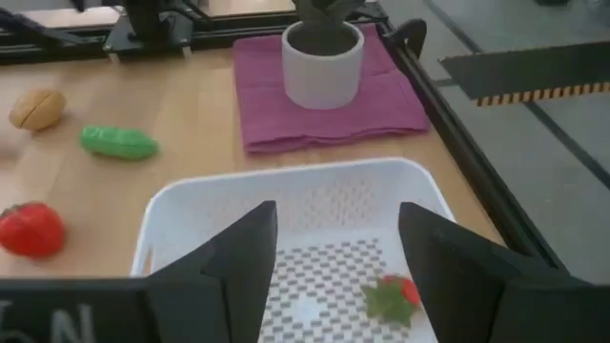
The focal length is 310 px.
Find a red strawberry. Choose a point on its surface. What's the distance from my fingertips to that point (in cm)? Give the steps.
Where the fingertips would meet: pixel (333, 222), depth: about 10.9 cm
Red strawberry: pixel (395, 292), depth: about 24.3 cm
Forward = object depth - fingertip depth = 24.3 - 10.9 = 13.4 cm
Right of the fingertips: about 6.2 cm
Down from the fingertips: about 7.9 cm
Total distance = sqrt(forward^2 + right^2 + down^2) = sqrt(13.4^2 + 6.2^2 + 7.9^2) = 16.7 cm
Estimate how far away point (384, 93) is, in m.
0.40
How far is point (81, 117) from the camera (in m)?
0.39
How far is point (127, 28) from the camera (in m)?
0.48
